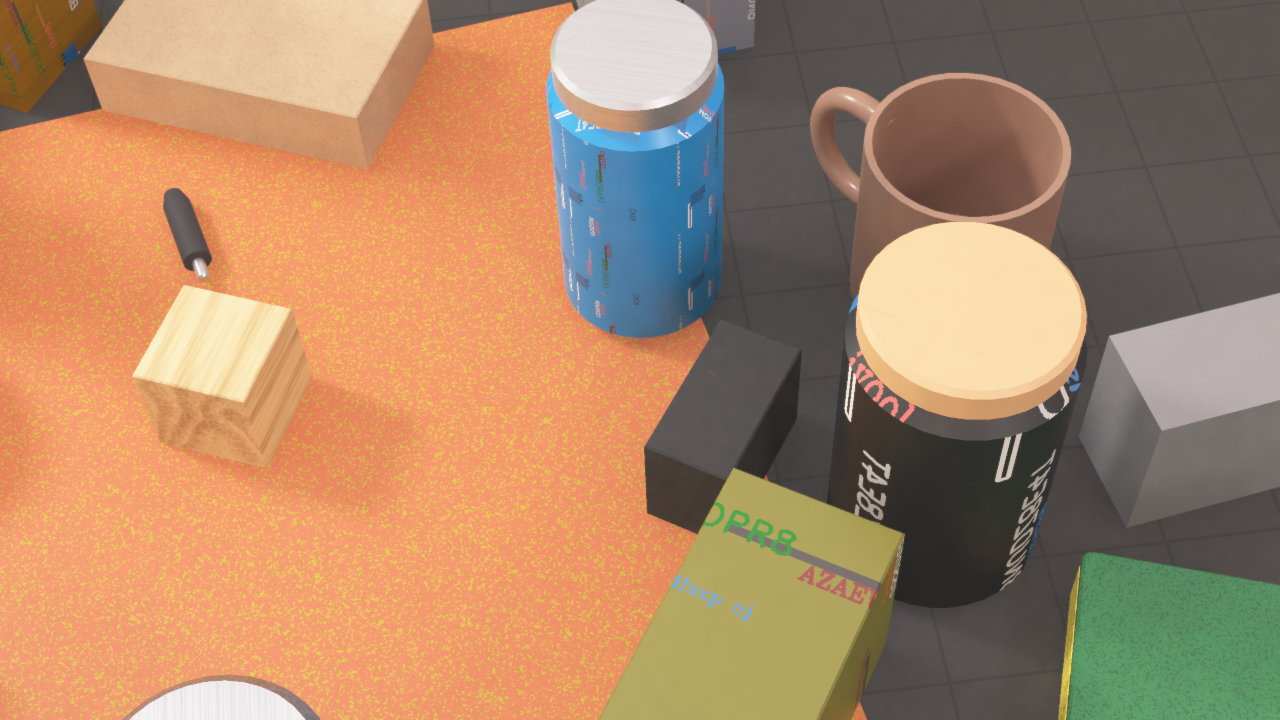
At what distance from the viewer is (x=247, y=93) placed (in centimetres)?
78.4

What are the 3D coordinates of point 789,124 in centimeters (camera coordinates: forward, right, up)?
(81.2, 6.8, 10.6)

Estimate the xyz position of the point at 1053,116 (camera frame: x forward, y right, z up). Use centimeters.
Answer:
(69.5, 16.0, 9.4)

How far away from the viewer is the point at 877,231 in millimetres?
698

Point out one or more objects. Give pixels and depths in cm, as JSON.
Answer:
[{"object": "cube", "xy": [224, 375], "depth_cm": 67.8}, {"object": "box", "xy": [721, 423], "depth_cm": 65.7}]

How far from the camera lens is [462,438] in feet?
2.341

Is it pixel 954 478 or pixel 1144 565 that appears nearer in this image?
pixel 954 478

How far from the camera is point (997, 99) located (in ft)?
2.339

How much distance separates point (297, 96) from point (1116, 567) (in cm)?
39.6

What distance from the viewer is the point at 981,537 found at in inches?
24.37

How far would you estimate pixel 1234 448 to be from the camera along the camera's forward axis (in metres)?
0.656

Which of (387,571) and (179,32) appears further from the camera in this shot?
(179,32)

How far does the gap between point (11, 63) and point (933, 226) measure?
0.442 meters

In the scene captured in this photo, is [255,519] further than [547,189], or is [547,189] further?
[547,189]

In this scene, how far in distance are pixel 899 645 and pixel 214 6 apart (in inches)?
16.67

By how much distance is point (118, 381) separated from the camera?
28.93 inches

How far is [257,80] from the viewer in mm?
788

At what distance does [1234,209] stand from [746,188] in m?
0.210
